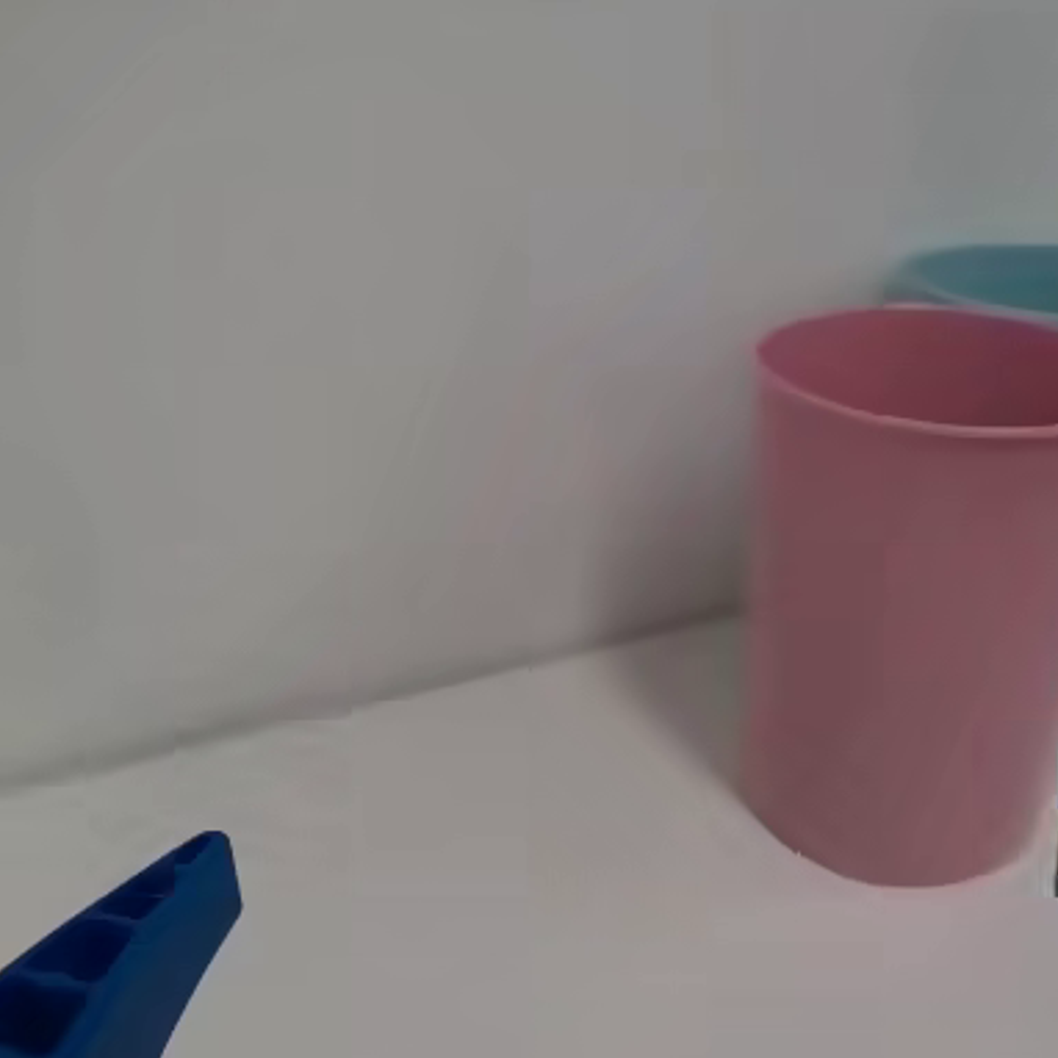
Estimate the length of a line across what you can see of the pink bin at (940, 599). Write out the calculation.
Actual size ≈ 26.8 cm
Opposite edges: (936, 884), (958, 308)
Size in the image = √((958 − 936)² + (884 − 308)²) = 576 px
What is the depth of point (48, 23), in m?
0.419
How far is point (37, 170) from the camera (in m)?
0.439
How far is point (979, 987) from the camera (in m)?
0.434
